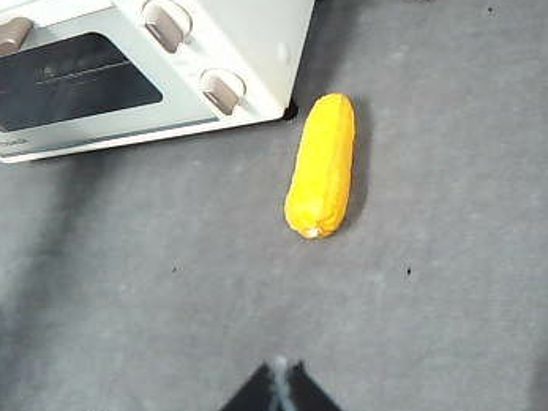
[INFO] the spot at (105, 215) vs the yellow corn cob seen at (321, 165) closest: yellow corn cob seen at (321, 165)
[INFO] Distance (the yellow corn cob seen at (321, 165), the spot at (16, 328)) (mm): 342
[INFO] distance camera to the dark grey table seen at (463, 182) (mm): 506
